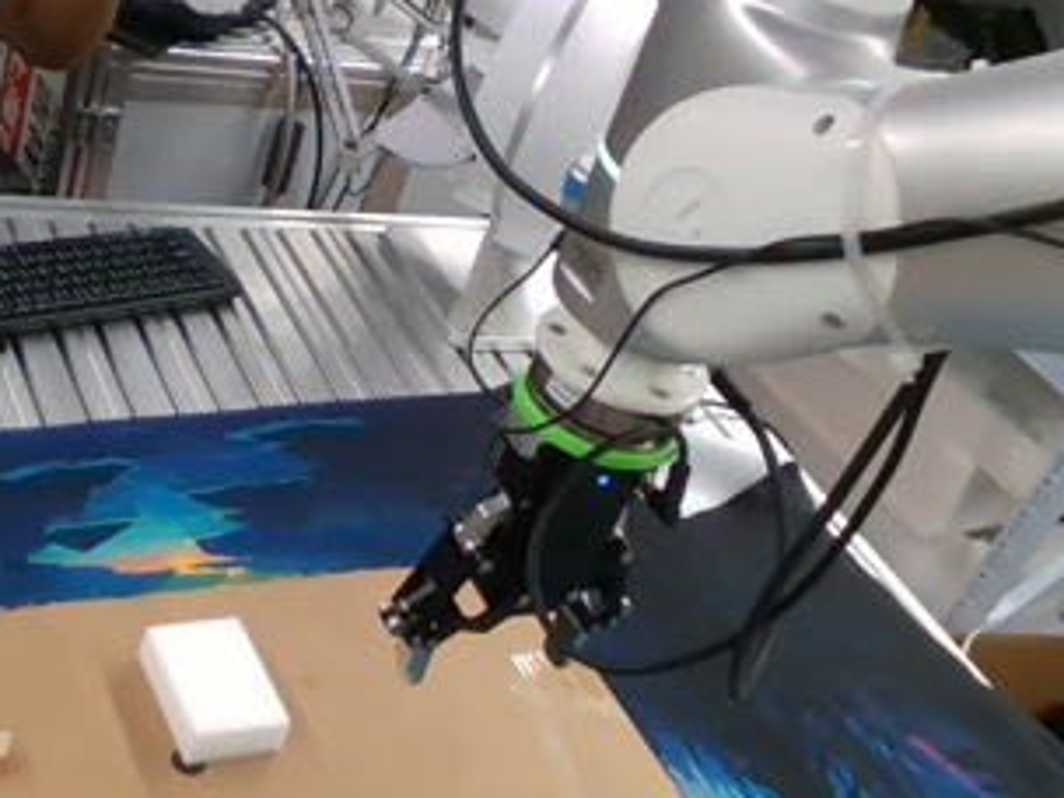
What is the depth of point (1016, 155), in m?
0.462
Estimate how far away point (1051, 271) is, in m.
0.459
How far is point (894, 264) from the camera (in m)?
0.497
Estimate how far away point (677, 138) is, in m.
0.552
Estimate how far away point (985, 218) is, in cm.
47.0
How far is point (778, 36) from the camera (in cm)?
62.5
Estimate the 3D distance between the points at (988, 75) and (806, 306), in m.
0.090
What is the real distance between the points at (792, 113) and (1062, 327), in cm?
11.2
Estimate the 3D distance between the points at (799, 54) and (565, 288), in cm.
17.8
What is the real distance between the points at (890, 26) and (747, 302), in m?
0.155
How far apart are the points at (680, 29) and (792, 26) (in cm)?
6.5
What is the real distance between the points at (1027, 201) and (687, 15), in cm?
24.5
